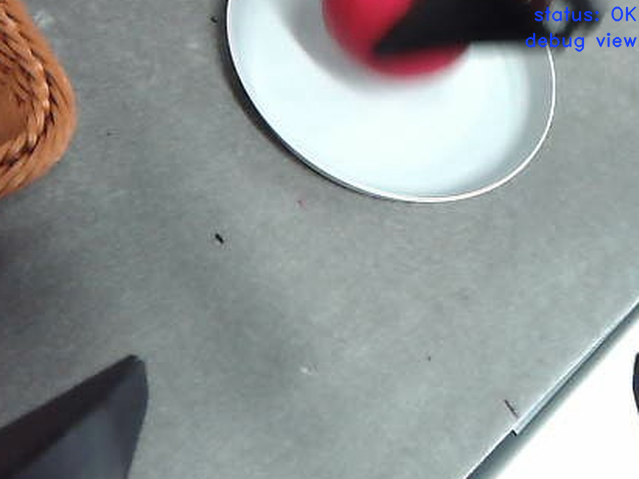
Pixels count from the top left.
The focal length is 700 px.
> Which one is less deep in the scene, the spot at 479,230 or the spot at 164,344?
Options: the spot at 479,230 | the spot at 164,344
the spot at 164,344
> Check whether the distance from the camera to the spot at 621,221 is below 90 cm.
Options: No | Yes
Yes
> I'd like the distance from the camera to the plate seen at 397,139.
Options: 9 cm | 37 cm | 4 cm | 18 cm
37 cm
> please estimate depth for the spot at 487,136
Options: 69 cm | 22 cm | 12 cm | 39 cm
39 cm
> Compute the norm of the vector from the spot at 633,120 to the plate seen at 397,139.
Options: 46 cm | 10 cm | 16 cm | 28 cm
16 cm
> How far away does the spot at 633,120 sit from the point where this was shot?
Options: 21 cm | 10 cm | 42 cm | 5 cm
42 cm
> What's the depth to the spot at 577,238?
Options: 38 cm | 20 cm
38 cm
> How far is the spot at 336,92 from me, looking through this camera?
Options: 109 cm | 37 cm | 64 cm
37 cm
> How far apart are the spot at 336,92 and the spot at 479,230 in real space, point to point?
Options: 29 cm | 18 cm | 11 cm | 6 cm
11 cm
